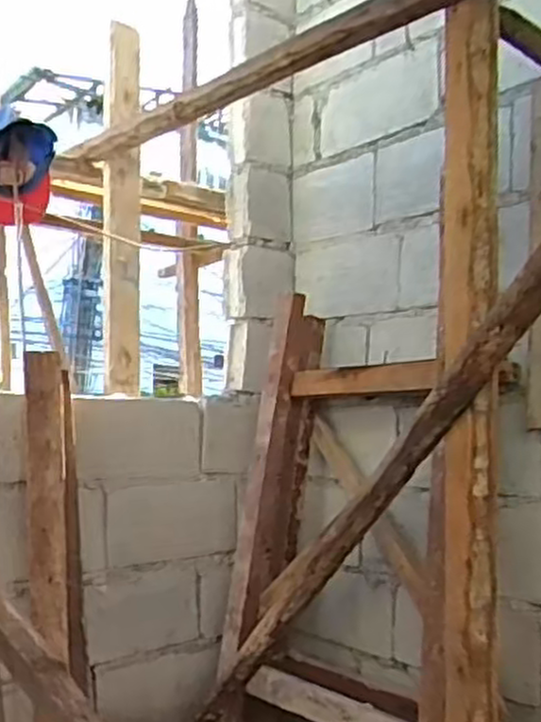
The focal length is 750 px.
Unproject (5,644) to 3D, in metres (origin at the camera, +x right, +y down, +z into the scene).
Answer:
(-0.287, 0.306, 0.783)

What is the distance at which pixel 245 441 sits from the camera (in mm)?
2102

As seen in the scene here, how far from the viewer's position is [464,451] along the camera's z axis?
49.58 inches

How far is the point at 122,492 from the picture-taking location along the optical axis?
6.281 ft

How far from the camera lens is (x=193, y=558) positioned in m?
1.966

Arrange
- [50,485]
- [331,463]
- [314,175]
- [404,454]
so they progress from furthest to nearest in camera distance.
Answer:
[314,175] > [331,463] > [50,485] > [404,454]

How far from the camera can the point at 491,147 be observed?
4.229 feet

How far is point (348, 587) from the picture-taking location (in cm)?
202.5

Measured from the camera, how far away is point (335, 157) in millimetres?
2193

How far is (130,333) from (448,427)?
1195mm

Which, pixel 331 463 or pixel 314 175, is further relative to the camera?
pixel 314 175

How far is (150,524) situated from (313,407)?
530 mm

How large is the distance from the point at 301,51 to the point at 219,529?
1.181 meters

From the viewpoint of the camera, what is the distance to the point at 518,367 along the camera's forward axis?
1603mm

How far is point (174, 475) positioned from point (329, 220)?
824 millimetres

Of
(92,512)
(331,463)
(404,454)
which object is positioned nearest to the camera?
(404,454)

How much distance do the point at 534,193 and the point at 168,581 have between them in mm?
1262

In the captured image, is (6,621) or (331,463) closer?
(6,621)

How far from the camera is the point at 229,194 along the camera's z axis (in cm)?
227.7

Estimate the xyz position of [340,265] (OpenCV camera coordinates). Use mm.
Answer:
(193, -257, 2118)

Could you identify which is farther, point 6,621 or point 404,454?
point 404,454

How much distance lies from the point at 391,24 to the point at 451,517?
87.6cm

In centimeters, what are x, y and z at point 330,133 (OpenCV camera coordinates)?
(17.2, -63.6, 222.6)
